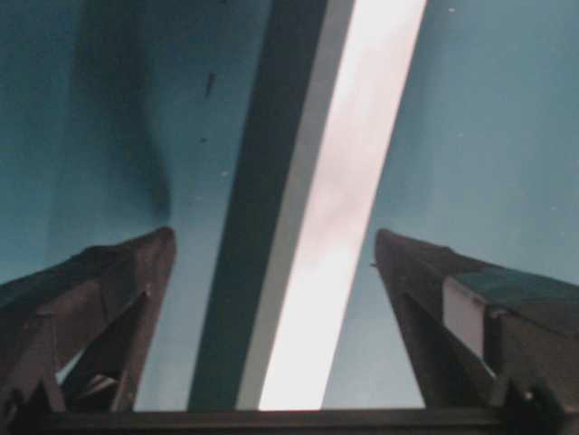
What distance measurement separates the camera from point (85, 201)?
0.560 feet

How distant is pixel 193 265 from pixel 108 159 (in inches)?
1.60

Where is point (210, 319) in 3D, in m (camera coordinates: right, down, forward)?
(-0.022, 0.033, 0.180)

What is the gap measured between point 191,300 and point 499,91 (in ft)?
0.381

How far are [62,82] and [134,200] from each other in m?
0.039

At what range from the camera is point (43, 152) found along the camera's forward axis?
16.6 cm

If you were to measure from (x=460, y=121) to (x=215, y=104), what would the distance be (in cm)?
7.6

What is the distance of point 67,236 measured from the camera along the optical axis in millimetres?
173

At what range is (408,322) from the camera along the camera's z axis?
0.476 ft

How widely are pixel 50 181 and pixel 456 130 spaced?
0.408 ft

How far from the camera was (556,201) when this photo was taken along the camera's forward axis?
0.188 meters

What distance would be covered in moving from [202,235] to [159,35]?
5.9cm

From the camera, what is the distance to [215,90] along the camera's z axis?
167mm

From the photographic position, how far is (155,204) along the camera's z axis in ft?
0.569

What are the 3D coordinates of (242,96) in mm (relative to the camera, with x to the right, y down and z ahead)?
(-11, -34, 168)

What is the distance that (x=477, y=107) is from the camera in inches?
7.06

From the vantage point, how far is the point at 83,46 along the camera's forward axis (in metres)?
0.161

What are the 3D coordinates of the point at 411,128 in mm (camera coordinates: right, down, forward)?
(41, -27, 180)
